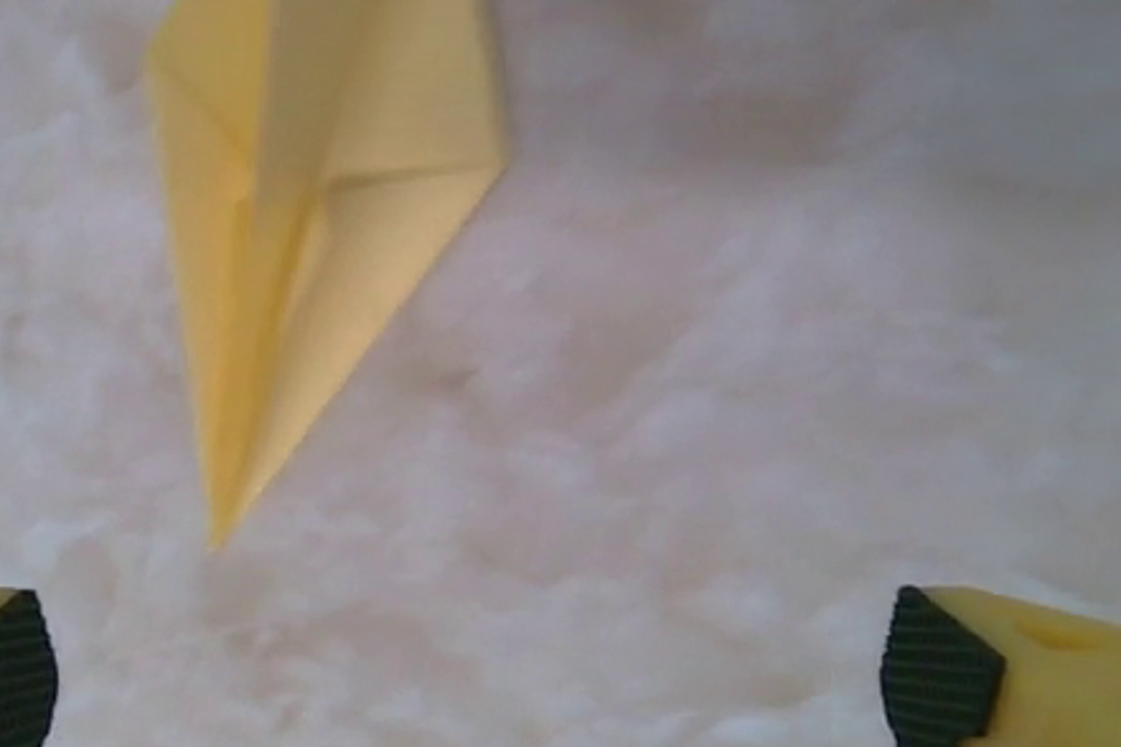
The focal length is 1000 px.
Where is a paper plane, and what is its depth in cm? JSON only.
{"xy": [321, 77], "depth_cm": 28.5}
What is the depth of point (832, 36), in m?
0.29
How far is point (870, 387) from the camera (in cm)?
27.0
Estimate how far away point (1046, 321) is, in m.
0.27
